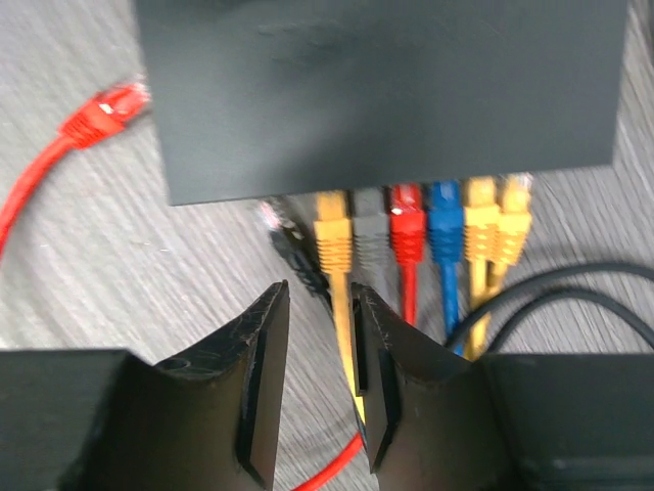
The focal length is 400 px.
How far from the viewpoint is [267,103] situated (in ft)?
0.43

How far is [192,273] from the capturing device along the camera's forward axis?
0.580 feet

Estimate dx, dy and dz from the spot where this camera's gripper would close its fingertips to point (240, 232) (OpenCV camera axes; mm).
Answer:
(-35, -23, 22)

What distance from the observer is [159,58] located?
12.8cm

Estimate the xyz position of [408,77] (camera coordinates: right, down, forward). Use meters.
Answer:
(0.026, -0.055, 0.130)

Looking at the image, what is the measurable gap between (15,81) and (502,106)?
0.598 feet

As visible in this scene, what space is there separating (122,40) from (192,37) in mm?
45

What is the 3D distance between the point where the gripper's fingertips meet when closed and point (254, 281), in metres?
0.04

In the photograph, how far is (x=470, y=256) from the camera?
0.511 ft

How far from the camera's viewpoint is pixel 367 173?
139mm

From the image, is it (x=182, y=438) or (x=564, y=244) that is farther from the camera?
(x=564, y=244)

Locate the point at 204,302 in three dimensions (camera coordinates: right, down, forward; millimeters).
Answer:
(-56, 26, 181)

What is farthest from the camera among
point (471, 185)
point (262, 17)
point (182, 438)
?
point (471, 185)

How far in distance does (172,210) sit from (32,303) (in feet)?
0.27

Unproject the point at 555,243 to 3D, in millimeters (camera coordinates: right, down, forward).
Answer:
(98, 0, 172)

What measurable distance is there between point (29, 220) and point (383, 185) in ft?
0.50

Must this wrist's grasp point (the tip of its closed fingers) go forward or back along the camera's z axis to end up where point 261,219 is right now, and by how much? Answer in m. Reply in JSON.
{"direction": "forward", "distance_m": 0.021}

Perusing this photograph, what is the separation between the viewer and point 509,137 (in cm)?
13.5

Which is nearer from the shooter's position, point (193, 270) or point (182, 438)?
point (182, 438)

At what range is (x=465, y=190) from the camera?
150 millimetres

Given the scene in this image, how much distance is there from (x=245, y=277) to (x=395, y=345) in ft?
0.34

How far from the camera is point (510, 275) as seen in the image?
17.6 centimetres

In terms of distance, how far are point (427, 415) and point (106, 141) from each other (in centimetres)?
16.4

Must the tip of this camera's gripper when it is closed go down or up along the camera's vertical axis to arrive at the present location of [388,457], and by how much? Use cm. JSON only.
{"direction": "down", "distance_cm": 2.2}

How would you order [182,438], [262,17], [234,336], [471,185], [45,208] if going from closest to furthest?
1. [182,438]
2. [234,336]
3. [262,17]
4. [471,185]
5. [45,208]

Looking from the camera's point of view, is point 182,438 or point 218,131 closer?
point 182,438

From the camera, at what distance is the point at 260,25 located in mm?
125
